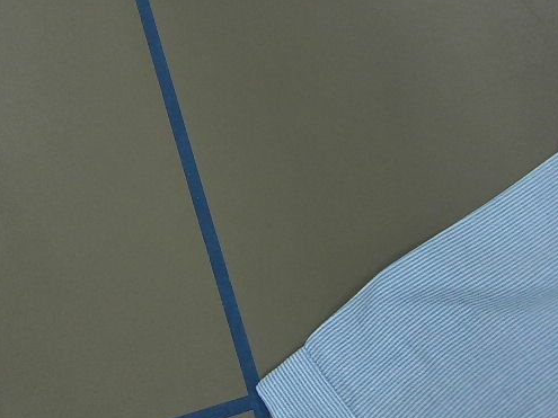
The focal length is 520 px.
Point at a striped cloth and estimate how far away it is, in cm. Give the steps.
Position in the image: (486, 337)
Edge pixels: (433, 239), (555, 417)
Size in pixels = sqrt((555 - 433)^2 + (417 - 239)^2) = 216 px
Real size ≈ 13.8 cm
Depth = focal length * real size / size in pixels = 520 * 13.8 / 216 = 33.2 cm
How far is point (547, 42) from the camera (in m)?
0.39
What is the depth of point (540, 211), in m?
0.36
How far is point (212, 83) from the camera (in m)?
0.39
